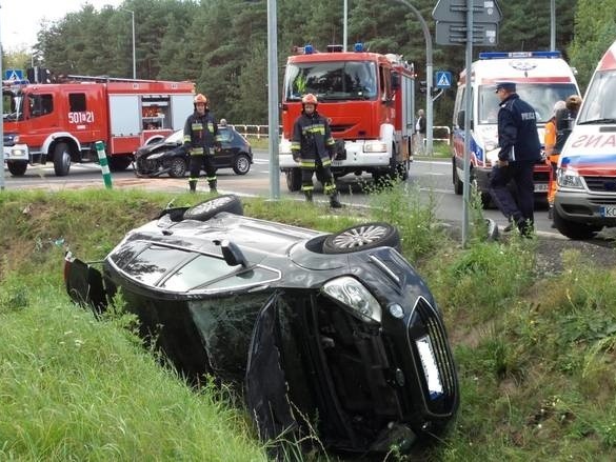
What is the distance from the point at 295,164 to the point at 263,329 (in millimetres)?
11748

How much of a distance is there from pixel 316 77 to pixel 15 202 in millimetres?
6060

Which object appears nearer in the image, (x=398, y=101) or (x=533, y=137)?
(x=533, y=137)

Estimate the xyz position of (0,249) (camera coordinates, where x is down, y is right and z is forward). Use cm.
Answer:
(28, -448, 1291)

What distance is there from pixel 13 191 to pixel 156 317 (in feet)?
30.2

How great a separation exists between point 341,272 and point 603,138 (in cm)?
522

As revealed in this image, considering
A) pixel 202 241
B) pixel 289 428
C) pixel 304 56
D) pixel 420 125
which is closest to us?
pixel 289 428

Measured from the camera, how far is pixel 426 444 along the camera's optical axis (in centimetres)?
565

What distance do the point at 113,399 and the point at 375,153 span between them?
12505 millimetres

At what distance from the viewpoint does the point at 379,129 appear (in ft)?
54.2

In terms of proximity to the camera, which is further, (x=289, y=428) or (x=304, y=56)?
(x=304, y=56)

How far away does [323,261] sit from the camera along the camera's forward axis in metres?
5.46

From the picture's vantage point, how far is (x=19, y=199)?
1378 cm

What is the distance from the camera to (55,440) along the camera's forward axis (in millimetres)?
3905

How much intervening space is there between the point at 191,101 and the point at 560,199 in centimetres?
2171

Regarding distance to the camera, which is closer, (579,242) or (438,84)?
(579,242)

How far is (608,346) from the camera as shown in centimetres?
626

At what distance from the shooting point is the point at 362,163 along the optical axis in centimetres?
1652

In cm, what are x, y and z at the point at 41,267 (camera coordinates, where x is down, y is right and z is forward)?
(51, -366, 1216)

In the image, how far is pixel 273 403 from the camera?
514 cm

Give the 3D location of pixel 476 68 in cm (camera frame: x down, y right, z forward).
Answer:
(-284, 295, 1551)

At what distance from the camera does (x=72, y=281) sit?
24.2 feet

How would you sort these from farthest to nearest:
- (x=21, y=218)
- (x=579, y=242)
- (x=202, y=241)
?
(x=21, y=218) → (x=579, y=242) → (x=202, y=241)
